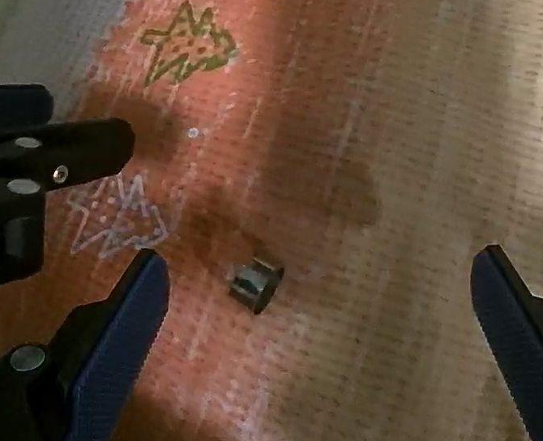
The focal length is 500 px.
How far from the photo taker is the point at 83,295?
167 millimetres

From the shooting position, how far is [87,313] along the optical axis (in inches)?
3.74

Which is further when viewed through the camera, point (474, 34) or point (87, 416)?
point (474, 34)

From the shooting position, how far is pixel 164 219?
0.168 meters

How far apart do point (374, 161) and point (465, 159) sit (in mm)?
30

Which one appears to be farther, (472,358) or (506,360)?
(472,358)

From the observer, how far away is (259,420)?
0.149m

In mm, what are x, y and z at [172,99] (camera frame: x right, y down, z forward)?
(-37, -43, 177)

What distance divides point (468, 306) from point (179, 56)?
0.443ft

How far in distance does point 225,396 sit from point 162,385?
0.071ft

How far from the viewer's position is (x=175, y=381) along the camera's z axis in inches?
6.16

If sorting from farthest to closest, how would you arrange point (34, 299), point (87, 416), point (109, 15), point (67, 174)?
1. point (109, 15)
2. point (34, 299)
3. point (67, 174)
4. point (87, 416)

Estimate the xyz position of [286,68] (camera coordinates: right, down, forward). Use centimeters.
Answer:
(0.5, -5.3, 16.9)

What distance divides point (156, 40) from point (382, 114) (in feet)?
0.307

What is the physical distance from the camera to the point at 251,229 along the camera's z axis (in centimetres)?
16.1

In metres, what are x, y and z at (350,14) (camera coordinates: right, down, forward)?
(0.028, -0.074, 0.168)

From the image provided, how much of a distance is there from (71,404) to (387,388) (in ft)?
0.320

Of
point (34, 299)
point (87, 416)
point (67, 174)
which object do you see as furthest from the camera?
point (34, 299)

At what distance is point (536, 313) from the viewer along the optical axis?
0.087 metres

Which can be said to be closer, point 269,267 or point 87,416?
point 87,416

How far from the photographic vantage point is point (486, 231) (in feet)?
0.477

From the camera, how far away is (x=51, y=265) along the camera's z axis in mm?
172

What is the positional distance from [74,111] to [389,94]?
12.2 centimetres
